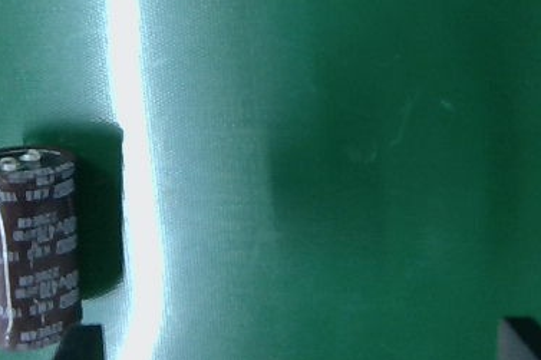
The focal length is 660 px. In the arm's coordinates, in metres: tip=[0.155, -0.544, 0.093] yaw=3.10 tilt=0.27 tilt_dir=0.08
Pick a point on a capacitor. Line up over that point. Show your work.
Capacitor: pixel (19, 205)
Where the gripper would land: (318, 286)
Error right in the picture: about -0.080 m
Error up in the picture: about 0.026 m
Picture right, in the arm's axes = (cos(yaw), sin(yaw)) = (cos(3.10), sin(3.10)) = (-0.999, 0.042)
Picture up, in the arm's axes = (-sin(yaw), cos(yaw)) = (-0.042, -0.999)
Move = error right * picture right + error up * picture up = -0.080 * (-0.999, 0.042) + 0.026 * (-0.042, -0.999) = (0.079, -0.029) m
Target = tip + move = (0.155, -0.544) + (0.079, -0.029) = (0.234, -0.573) m
Distance to move = sqrt(0.079^2 + (-0.029)^2) = 0.084 m
Lined up already (within 0.02 m)? 0.084 >= 0.02, so no
